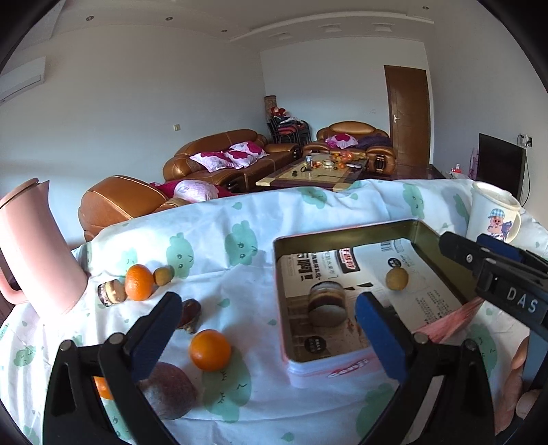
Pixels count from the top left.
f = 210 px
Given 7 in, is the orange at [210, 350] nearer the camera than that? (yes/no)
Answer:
Yes
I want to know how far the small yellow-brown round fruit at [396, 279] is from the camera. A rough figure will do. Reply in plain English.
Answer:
The range from the camera to the small yellow-brown round fruit at [396, 279] is 7 in.
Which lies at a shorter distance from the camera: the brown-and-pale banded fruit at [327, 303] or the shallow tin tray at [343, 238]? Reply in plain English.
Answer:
When the brown-and-pale banded fruit at [327, 303] and the shallow tin tray at [343, 238] are compared by distance to the camera, the closer is the brown-and-pale banded fruit.
